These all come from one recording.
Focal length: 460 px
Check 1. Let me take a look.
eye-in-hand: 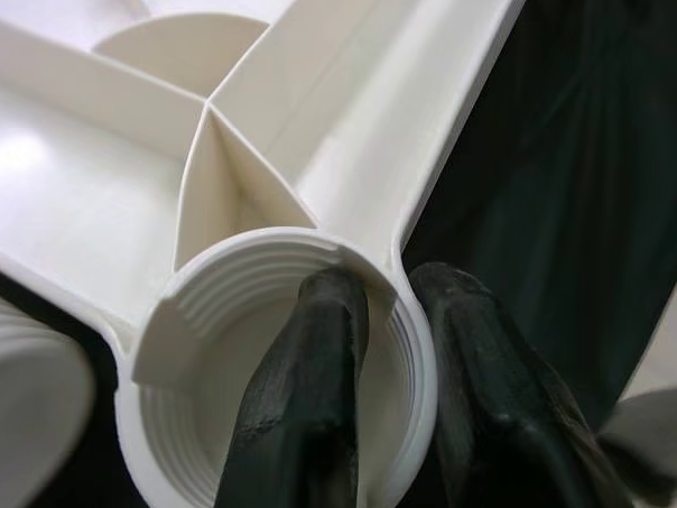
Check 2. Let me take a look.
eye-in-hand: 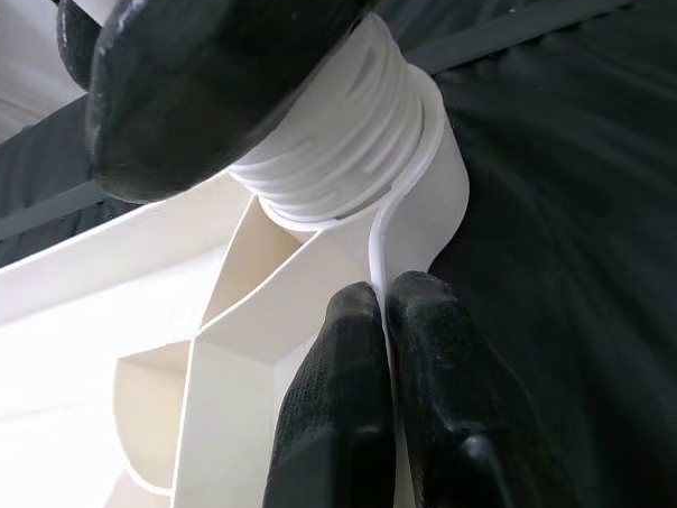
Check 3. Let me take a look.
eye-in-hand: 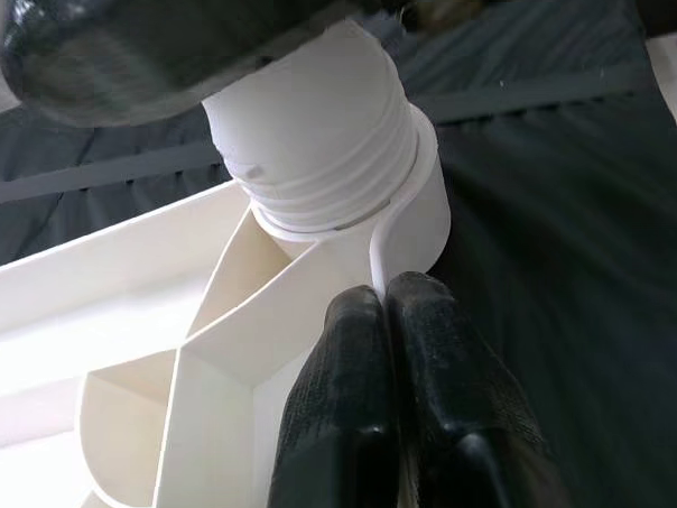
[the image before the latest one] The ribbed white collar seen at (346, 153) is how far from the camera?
That's 10.1 centimetres.
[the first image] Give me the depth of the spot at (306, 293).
Maybe 8.3 centimetres.
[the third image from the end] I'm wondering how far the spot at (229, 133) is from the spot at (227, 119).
Best guess: 0.8 centimetres.
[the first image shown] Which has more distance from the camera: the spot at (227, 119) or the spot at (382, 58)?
That would be the spot at (382, 58).
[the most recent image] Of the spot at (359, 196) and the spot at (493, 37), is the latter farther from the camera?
yes
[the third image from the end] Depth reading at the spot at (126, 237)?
Around 15.3 centimetres.
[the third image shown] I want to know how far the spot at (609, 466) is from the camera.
I'd estimate 11.1 centimetres.
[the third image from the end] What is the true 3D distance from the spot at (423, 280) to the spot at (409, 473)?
Looks like 3.4 centimetres.
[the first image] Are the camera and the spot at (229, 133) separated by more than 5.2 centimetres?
yes
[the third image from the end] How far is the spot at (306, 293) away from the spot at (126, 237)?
Somewhere around 9.5 centimetres.
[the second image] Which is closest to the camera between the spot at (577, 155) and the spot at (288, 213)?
The spot at (288, 213) is closer.
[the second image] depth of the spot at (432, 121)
11.2 centimetres or so.
